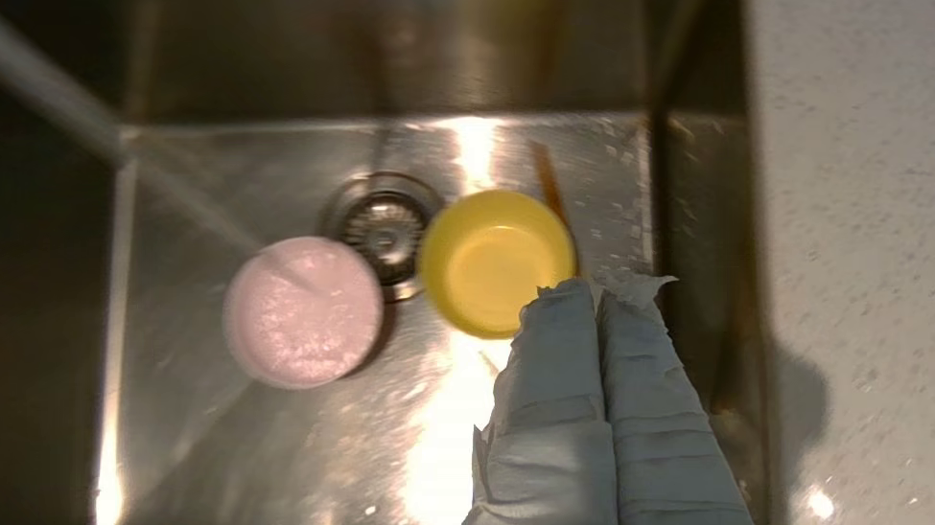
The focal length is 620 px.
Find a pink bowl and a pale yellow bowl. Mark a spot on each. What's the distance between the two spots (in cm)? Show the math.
Pink bowl: pixel (305, 302), depth ≈ 49.3 cm
Pale yellow bowl: pixel (497, 251), depth ≈ 52.2 cm
Difference in the image plane ≈ 15.8 cm
Depth difference = 52.2 - 49.3 = 2.9 cm
Distance = √(difference in the image plane² + depth difference²) = √(15.8² + 2.9²) = 16.1 cm
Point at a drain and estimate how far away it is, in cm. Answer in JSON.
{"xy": [382, 208], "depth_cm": 53.5}
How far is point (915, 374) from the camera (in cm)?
29.6
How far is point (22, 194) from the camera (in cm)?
46.3
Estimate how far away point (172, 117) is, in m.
0.525
